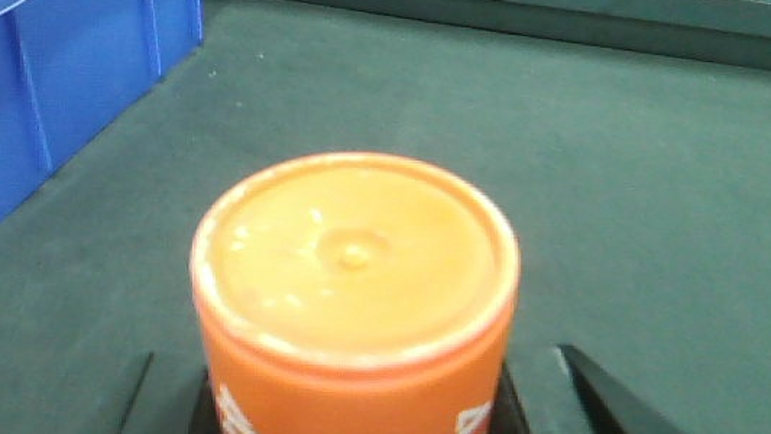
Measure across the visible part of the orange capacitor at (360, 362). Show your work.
Actual span: about 3.7 cm
Endpoints: (209, 362), (501, 362)
Span in the image = 501 - 209 = 292 px
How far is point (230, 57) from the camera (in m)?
0.813
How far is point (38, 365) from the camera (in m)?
0.449
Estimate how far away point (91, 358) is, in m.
0.455
